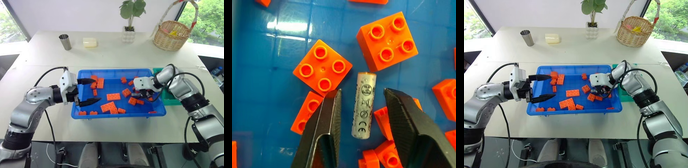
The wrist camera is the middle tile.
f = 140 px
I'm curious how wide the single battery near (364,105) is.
0.5 inches
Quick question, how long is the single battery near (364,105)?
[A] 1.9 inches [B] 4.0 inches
[A]
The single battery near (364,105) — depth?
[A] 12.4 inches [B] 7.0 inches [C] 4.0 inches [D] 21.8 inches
[C]
